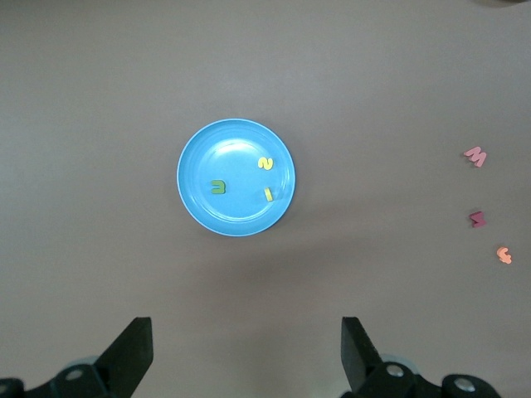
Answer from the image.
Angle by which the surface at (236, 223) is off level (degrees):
32
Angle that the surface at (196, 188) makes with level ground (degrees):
23
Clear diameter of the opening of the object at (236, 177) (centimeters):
18.5
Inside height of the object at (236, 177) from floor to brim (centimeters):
2.0
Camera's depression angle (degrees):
81
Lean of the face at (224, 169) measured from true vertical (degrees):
89
